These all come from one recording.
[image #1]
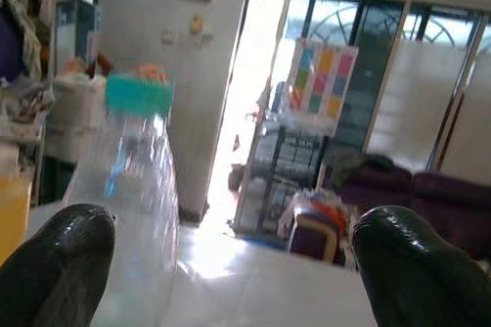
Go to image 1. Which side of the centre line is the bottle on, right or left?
Left

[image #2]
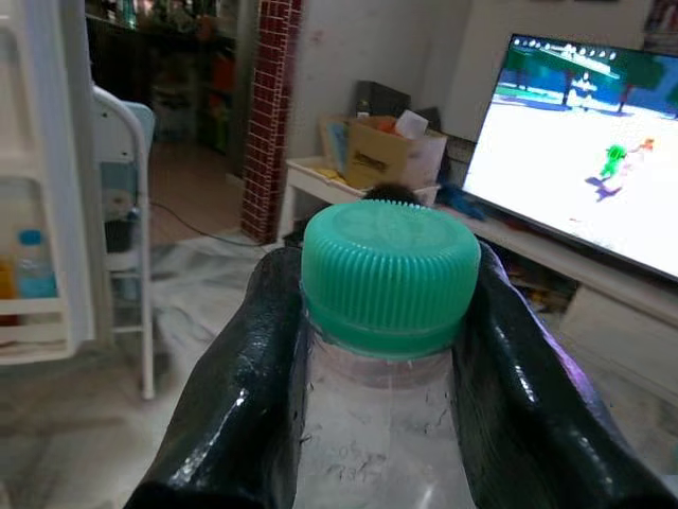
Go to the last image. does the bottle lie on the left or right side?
Left

